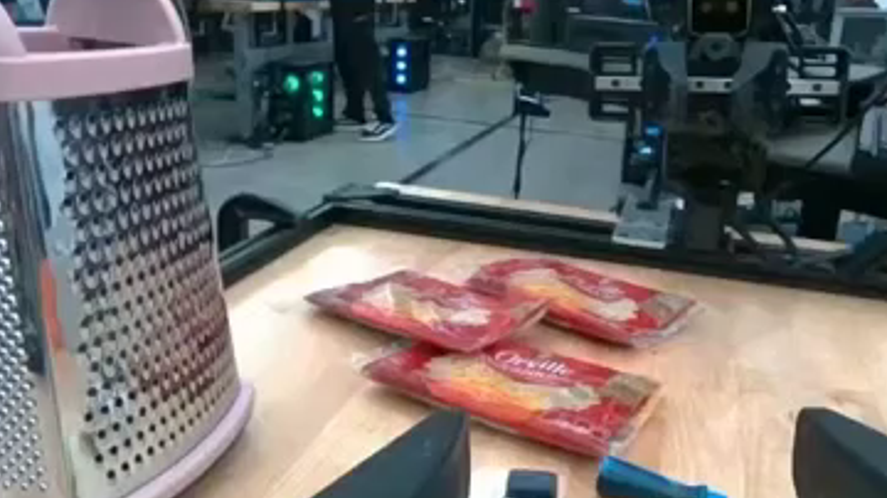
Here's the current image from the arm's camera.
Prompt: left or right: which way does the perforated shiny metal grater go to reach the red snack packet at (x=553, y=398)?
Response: right

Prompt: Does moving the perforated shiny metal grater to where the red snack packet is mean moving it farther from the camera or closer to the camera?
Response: farther

